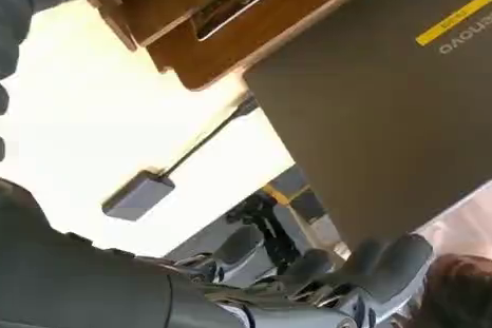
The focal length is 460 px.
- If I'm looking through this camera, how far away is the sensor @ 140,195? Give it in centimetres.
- 51.3 cm.
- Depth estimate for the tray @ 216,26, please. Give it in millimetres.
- 208 mm.
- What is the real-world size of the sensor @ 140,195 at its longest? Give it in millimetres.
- 73 mm.
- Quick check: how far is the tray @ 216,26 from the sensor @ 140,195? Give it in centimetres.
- 35.2 cm.
